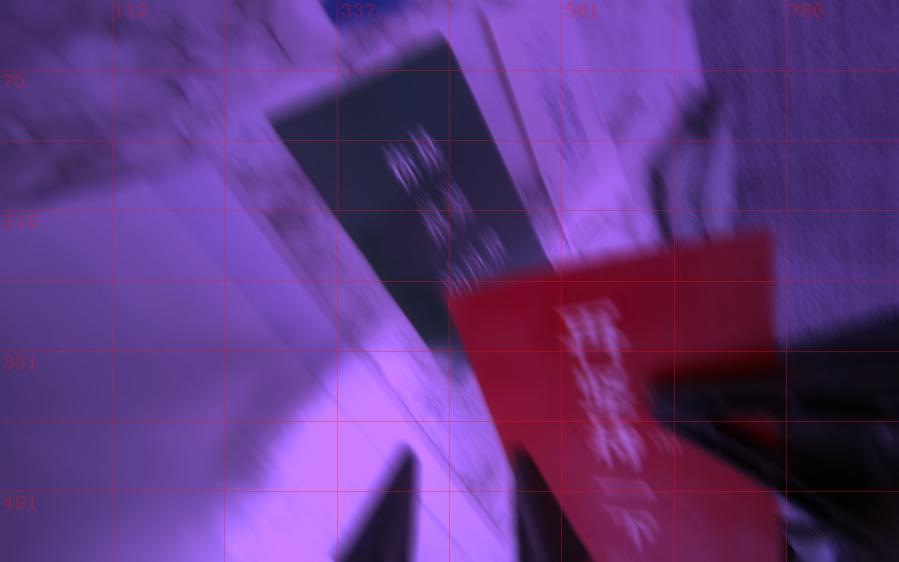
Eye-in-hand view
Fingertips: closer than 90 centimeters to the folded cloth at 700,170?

yes

